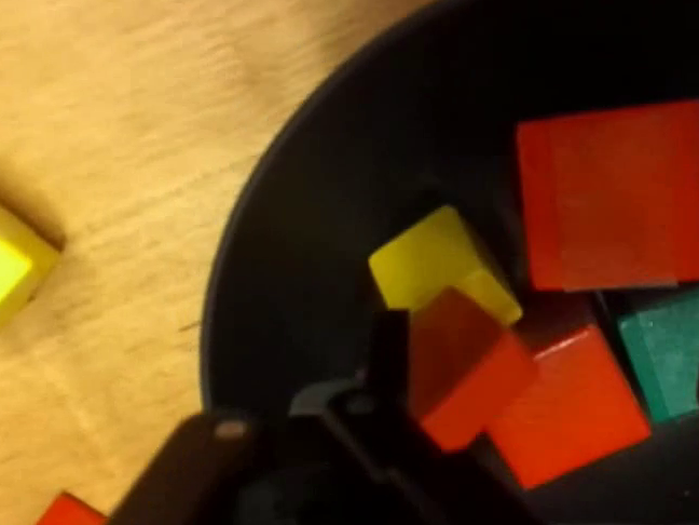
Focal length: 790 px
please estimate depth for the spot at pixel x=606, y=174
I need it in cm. Around 16.3 cm.
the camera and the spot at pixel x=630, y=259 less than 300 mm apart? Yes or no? yes
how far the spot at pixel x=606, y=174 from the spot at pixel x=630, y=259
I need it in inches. roughly 0.8 in
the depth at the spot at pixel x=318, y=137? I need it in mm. Approximately 151 mm.
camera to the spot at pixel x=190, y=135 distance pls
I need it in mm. It's 213 mm away.
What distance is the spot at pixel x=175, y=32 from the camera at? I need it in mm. Depth: 205 mm.
